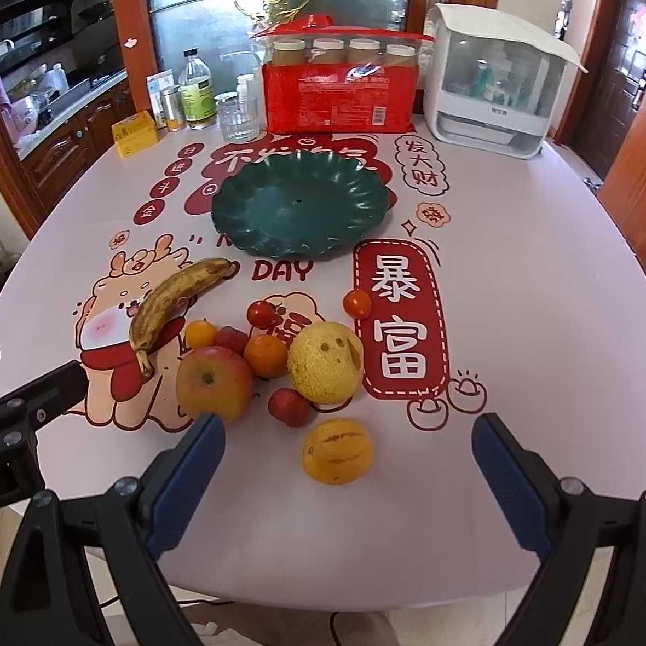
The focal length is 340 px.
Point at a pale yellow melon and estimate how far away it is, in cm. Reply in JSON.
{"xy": [326, 362], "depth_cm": 24.2}
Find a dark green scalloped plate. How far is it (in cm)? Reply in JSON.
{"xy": [301, 206], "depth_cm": 43.1}
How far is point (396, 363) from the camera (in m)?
0.318
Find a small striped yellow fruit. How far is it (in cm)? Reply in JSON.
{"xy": [337, 450], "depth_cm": 22.2}
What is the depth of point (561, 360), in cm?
32.6
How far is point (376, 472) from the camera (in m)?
0.261
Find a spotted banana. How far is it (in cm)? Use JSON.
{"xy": [168, 303], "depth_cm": 31.4}
